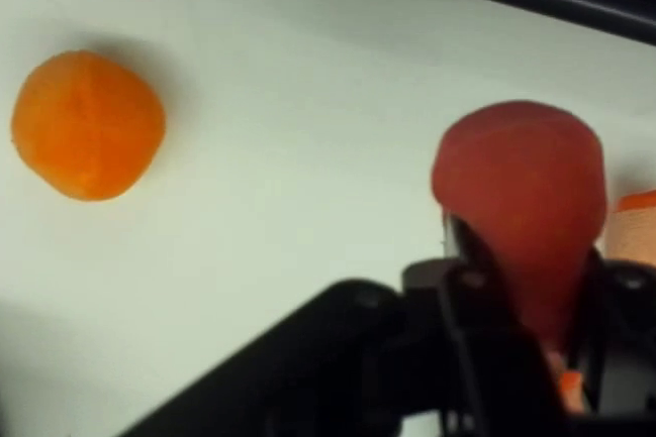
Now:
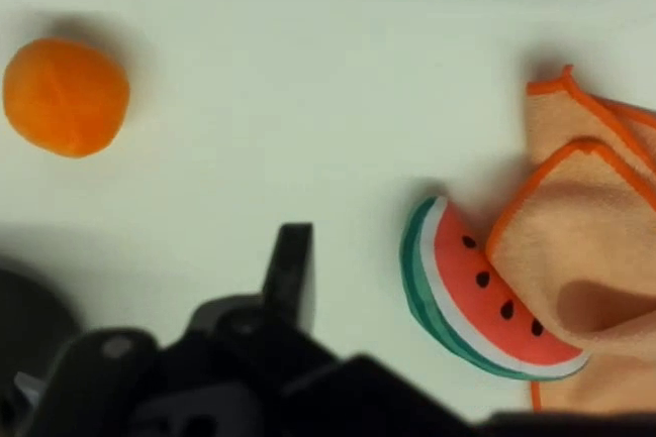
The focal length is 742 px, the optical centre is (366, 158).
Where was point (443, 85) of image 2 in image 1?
hidden
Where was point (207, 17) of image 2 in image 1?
[273, 67]
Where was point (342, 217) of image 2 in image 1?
hidden
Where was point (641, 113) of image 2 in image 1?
out of view
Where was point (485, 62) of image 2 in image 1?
hidden
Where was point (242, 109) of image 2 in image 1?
[286, 183]
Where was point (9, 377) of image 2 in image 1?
out of view
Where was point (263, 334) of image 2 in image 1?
on the gripper
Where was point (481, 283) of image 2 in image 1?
out of view
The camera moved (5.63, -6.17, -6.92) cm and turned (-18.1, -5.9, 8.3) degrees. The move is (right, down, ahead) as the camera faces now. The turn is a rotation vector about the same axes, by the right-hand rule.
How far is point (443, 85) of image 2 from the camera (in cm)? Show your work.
Same point in image 1: hidden, so can't triangulate
Depth ≈ 37.5 cm
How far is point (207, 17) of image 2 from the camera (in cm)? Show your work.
Same point in image 1: (273, 67)
Lens distortion: small
With the camera's turn undone = (273, 67) rotated by (18.1, 5.9, -8.3) degrees = (314, -176)
Disparity in y = -176 − 17 = -193 px
Pixels from centre = -176 − 158 = -334 px
Depth = (focal length × move down − pixels from centre × move ahead) ÷ disparity = (742 × (-6.17) − (-334) × (-6.92)) ÷ (-193) = (-4578.14 − 2311.28) ÷ (-193) = -6889.42 ÷ (-193) = 35.7 cm
